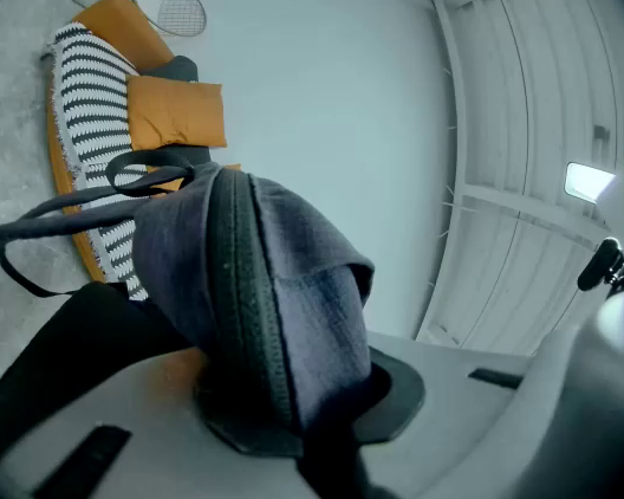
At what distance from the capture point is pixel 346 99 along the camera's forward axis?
1038mm

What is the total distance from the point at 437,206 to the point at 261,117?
6.345 ft

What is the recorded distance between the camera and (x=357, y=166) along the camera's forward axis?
50.80 inches

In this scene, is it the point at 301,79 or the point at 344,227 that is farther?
the point at 344,227

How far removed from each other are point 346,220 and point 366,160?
0.52 meters

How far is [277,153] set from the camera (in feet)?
3.53

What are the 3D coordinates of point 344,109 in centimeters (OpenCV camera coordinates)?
(25.1, -100.4, 106.7)

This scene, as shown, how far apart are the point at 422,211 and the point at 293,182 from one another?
138.5cm

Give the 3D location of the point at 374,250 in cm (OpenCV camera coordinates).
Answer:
(60.4, 1.0, 170.2)

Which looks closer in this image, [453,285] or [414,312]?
[453,285]

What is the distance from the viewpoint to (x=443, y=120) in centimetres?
130.9

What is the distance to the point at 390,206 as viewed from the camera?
60.94 inches

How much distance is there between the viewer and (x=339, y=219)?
56.57 inches

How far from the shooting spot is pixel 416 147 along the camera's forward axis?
1366 millimetres

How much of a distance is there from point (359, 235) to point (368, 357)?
5.130ft

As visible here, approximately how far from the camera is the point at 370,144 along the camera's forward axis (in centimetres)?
124.3

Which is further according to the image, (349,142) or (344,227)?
(344,227)
